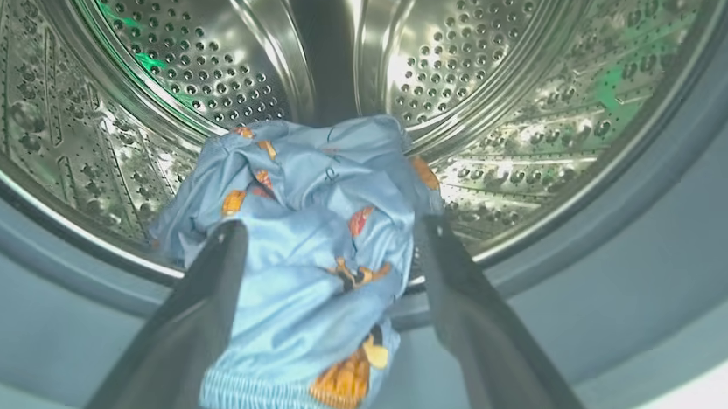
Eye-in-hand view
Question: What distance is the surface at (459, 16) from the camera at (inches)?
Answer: 15.7 in

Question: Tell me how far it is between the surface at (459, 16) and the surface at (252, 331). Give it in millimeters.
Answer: 356 mm

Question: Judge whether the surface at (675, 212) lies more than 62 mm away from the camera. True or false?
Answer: true

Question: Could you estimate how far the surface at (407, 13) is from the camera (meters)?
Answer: 0.400 m

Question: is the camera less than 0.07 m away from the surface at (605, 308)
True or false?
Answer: false

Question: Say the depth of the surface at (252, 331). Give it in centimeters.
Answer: 15.8 cm

